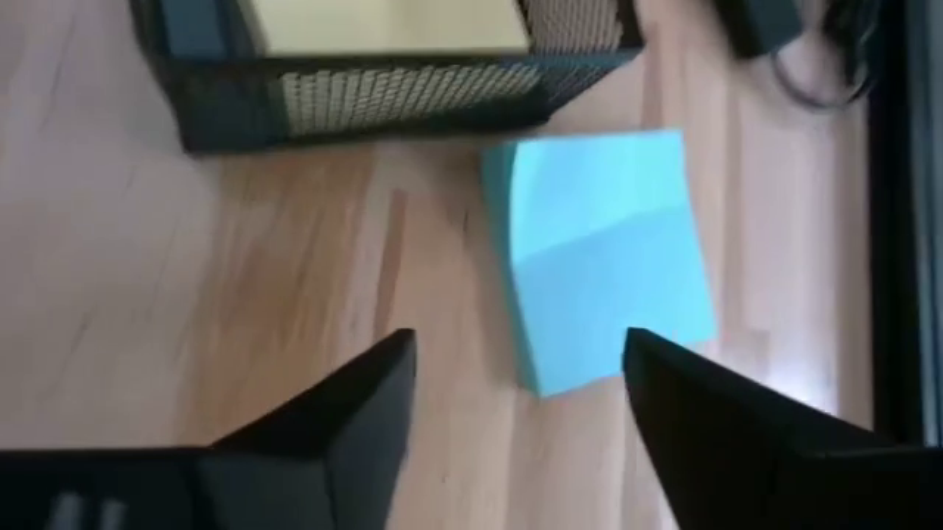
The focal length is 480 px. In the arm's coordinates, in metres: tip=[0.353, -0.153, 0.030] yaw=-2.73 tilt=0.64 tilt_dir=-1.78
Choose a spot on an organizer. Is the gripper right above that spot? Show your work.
Organizer: pixel (254, 103)
Going straight down, the gripper lands at: (462, 346)
Error right in the image ≈ -0.061 m
Error up in the image ≈ 0.053 m
Image right, in the arm's axes = (cos(yaw), sin(yaw)) = (cos(-2.73), sin(-2.73)) = (-0.916, -0.400)
Image up, in the arm's axes = (-sin(yaw), cos(yaw)) = (0.400, -0.916)
Move = error right · image right + error up · image up = -0.061 · (-0.916, -0.400) + 0.053 · (0.400, -0.916) = (0.077, -0.024) m
Goal = tip + move = (0.353, -0.153) + (0.077, -0.024) = (0.430, -0.177) m
Length of the move = √(0.077² + (-0.024)²) = 0.081 m
Lined up (within 0.02 m)? 0.081 ≥ 0.02, so no
